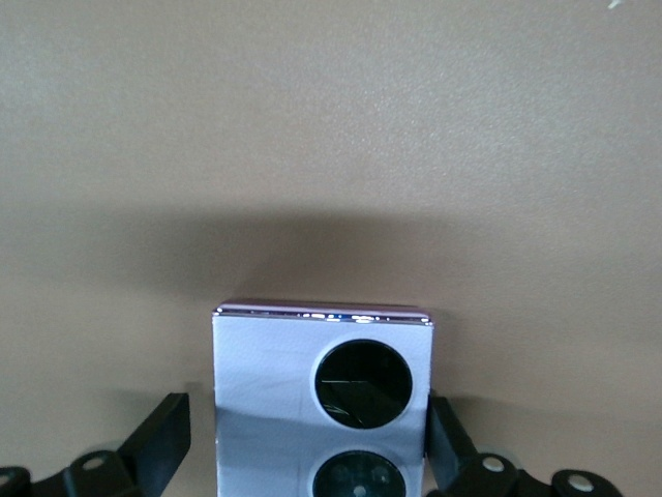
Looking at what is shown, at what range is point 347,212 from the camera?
0.445 feet

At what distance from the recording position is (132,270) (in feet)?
0.47

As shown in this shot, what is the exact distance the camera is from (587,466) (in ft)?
0.48

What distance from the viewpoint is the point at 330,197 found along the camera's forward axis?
13.5cm

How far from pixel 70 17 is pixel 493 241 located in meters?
0.16

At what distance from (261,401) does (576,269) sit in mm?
115

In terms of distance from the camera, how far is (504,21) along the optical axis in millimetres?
123

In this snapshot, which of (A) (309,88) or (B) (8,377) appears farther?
(B) (8,377)

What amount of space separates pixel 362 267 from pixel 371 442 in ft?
0.19

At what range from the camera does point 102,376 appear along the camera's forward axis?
15.1 cm

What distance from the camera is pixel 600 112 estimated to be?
12.6 centimetres

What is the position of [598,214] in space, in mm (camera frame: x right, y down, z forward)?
(87, -13, 131)

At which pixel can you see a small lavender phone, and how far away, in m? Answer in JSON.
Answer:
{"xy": [279, 373], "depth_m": 0.132}

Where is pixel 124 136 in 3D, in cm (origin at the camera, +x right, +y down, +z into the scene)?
(-7.1, -4.0, 13.6)

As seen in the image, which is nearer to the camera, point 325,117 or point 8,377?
point 325,117

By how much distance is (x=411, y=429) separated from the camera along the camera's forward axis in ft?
0.43

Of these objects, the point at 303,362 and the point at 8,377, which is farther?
the point at 8,377

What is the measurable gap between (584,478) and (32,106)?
0.20m
